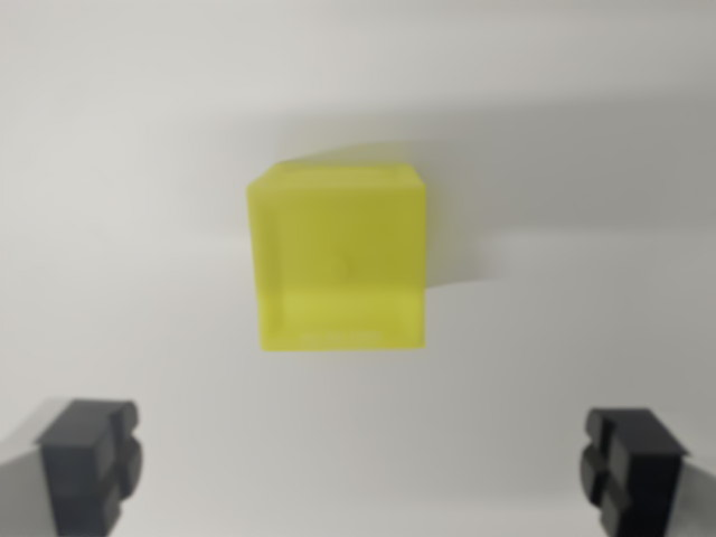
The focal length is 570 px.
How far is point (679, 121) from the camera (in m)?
0.215
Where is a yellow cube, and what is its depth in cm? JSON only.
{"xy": [337, 229], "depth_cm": 17.3}
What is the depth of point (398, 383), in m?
0.245
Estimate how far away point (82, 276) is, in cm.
23.2
